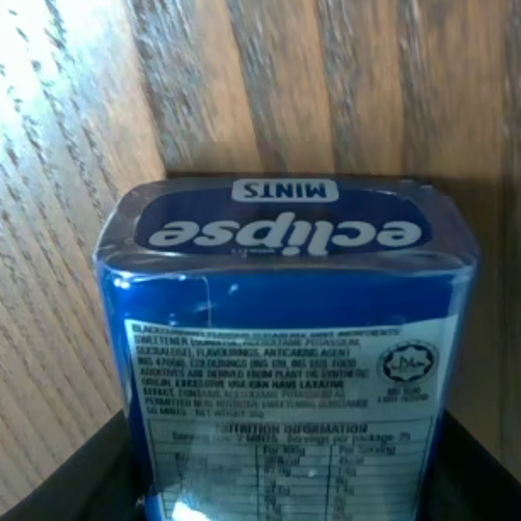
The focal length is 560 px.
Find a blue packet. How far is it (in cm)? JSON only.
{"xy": [286, 281], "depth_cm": 5.7}
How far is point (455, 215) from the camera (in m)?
0.07
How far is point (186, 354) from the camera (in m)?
0.06
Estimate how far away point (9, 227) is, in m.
0.08
